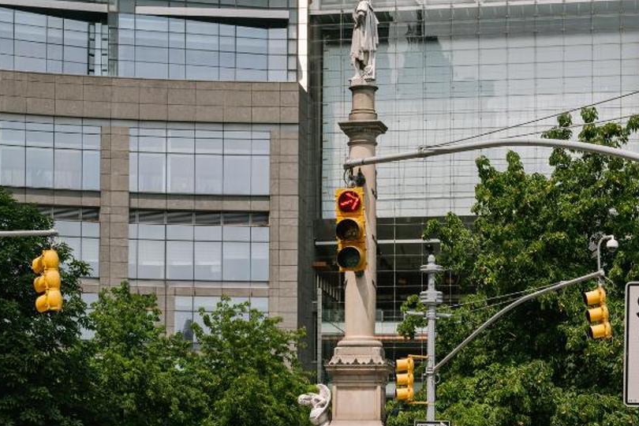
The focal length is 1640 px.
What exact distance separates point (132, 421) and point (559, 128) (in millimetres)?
23913

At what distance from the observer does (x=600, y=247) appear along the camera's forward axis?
1780 inches

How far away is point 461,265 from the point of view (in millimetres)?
52964

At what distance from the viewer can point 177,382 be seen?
235 ft

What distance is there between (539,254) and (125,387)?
25.7m

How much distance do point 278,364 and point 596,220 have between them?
30.8 meters

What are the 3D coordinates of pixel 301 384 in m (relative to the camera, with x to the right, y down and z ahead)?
(-0.81, 7.91, 75.56)

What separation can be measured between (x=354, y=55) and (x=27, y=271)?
13.5 metres

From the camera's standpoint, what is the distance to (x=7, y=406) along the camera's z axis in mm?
51781

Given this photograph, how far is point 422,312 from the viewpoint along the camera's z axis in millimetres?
54212

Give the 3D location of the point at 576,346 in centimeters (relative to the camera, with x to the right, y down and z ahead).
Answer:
(705, 371, 4601)

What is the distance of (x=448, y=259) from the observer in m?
54.1

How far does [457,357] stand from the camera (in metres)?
51.5

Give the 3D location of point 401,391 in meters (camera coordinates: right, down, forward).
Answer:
(2.00, 4.36, 40.15)

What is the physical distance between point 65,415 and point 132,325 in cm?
1898

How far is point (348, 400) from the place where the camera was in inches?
1936

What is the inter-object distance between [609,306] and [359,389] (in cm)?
792

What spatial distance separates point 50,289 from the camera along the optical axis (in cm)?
2535
